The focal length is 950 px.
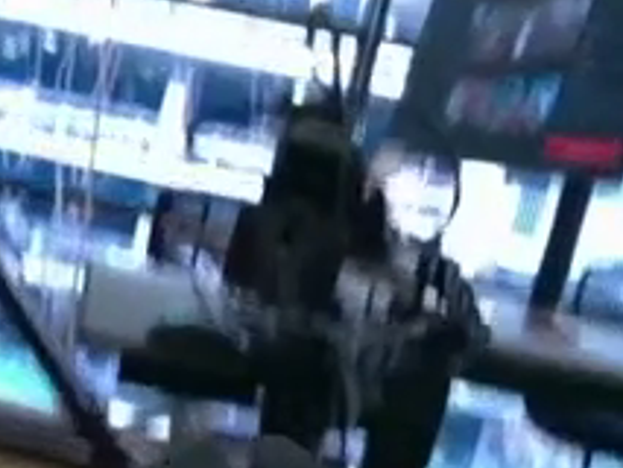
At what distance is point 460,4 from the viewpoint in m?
1.49

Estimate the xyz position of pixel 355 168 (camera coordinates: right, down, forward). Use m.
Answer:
(0.025, -0.042, 0.654)

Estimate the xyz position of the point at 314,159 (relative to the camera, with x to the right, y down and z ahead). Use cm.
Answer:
(-0.2, -4.8, 65.1)

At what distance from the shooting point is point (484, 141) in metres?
1.33

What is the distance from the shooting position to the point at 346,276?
2.101 feet

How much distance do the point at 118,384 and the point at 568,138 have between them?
60.7 centimetres

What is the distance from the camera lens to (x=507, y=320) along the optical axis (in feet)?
4.30

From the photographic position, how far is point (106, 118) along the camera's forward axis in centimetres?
339.5

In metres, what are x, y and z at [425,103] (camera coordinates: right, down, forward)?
(0.155, -0.186, 1.465)

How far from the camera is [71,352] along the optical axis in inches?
30.74

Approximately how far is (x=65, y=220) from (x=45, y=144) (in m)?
0.29

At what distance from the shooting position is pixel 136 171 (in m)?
3.41

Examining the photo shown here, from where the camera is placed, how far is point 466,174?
134.6cm

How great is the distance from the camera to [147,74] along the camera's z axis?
337.3cm
